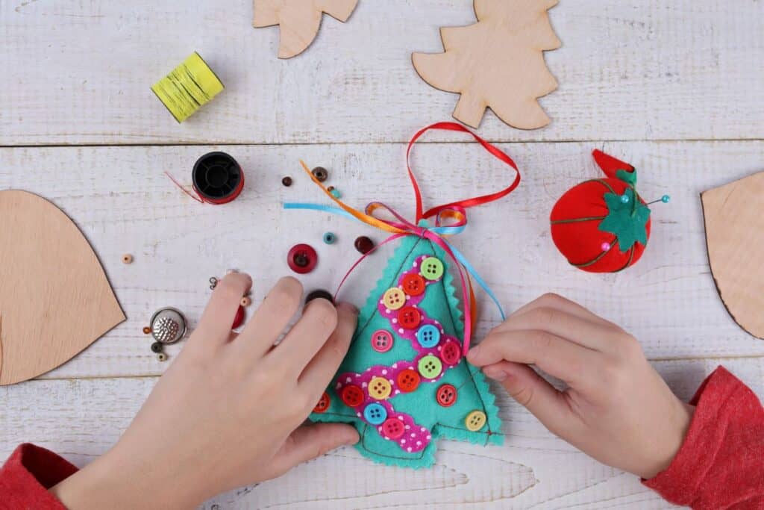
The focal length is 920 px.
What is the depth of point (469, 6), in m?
0.594
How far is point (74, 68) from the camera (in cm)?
58.6
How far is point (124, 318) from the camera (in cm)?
58.2
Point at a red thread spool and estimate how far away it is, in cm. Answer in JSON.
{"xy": [217, 178], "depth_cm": 57.5}
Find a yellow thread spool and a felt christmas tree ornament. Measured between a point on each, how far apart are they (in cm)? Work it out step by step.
Yellow thread spool: pixel (188, 87), depth ~ 56.7 cm
Felt christmas tree ornament: pixel (415, 337), depth ~ 56.4 cm
Difference across the image ~ 20.7 cm
Depth difference = 56.7 - 56.4 = 0.3 cm
Total distance = sqrt(difference across the image**2 + depth difference**2) = sqrt(20.7**2 + 0.3**2) = 20.7 cm
